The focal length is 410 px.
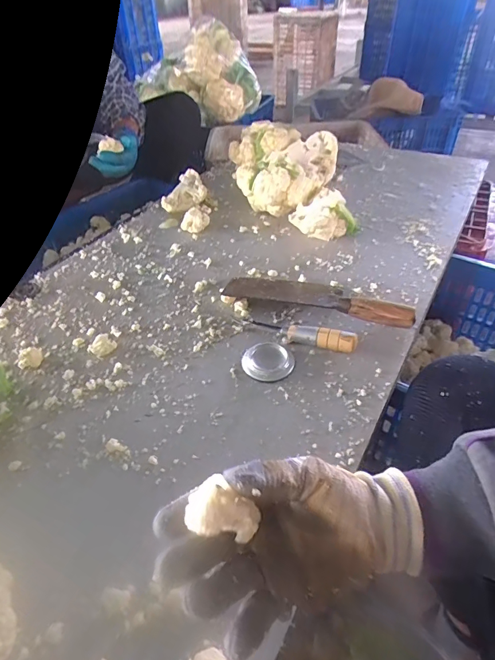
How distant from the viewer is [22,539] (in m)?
0.360

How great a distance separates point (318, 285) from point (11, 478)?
1.519 feet

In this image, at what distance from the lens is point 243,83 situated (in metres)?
1.412

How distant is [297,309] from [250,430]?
21.0 cm

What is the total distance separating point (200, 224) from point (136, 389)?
1.242 ft

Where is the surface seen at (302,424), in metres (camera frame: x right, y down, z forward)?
(0.060, 0.102, 0.444)

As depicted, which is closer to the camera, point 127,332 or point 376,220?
point 127,332

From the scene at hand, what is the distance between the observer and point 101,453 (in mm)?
428

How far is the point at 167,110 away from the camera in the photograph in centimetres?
122.3

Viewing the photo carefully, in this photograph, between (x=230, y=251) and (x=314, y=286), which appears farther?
(x=230, y=251)

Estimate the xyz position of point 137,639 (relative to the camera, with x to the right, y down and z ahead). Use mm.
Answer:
(-81, 228, 302)

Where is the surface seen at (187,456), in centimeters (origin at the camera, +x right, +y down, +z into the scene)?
(-6.2, 13.0, 42.3)

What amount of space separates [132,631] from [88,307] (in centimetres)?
43.6

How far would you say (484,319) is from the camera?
2.468ft

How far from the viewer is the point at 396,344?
20.82 inches

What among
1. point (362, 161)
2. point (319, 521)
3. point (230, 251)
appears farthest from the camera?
point (362, 161)

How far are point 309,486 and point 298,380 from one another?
9.79 inches

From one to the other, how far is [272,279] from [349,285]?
0.118 meters

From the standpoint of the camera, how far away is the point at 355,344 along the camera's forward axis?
506mm

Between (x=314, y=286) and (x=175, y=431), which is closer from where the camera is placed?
(x=175, y=431)

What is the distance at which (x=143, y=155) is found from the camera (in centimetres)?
133.5

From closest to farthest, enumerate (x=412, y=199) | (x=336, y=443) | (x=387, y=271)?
(x=336, y=443) < (x=387, y=271) < (x=412, y=199)

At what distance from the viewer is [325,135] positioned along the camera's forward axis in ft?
2.733
